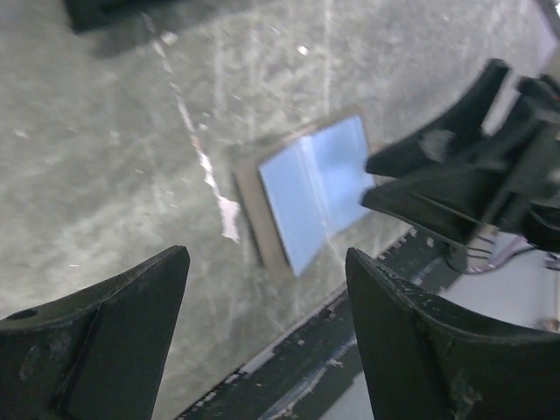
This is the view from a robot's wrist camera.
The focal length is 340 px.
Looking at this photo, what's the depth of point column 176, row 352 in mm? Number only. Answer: 256
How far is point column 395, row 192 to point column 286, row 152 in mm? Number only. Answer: 93
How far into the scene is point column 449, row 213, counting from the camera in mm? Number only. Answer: 239
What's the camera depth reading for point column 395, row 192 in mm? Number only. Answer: 245
